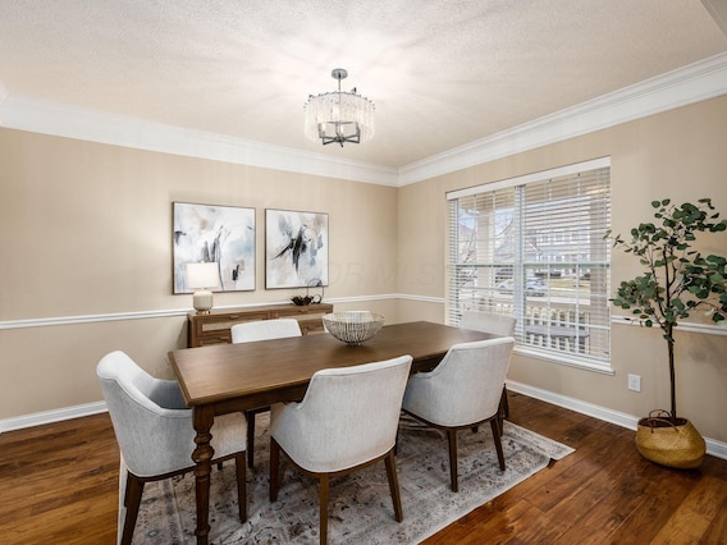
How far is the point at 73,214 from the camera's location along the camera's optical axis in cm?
309

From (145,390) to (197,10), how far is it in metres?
2.06

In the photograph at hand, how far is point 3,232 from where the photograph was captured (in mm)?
2822

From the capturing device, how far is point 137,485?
1.61m

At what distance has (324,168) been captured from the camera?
4509 mm

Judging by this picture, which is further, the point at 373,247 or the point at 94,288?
the point at 373,247

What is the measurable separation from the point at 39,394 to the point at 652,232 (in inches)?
191

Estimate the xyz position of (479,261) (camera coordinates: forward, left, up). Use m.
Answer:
(4.23, -1.33, 0.12)

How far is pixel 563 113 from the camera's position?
3.27 meters

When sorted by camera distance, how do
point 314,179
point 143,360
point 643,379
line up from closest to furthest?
point 643,379 → point 143,360 → point 314,179

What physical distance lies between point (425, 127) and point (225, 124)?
1.92 meters

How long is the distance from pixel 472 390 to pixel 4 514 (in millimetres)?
2625

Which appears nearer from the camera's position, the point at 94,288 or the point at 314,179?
the point at 94,288

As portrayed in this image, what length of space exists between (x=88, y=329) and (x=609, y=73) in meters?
4.63

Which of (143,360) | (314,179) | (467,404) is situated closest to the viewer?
(467,404)

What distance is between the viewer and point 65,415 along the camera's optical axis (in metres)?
3.07

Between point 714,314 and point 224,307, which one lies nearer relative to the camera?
point 714,314

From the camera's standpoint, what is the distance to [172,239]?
3522mm

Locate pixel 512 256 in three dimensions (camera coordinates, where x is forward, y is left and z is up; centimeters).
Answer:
(387, -156, 17)

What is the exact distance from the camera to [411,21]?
200 cm

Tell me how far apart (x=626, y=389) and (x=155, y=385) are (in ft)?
11.3

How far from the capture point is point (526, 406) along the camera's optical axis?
11.2ft

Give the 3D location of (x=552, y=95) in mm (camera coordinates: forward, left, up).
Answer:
(2946, -1500, 1411)
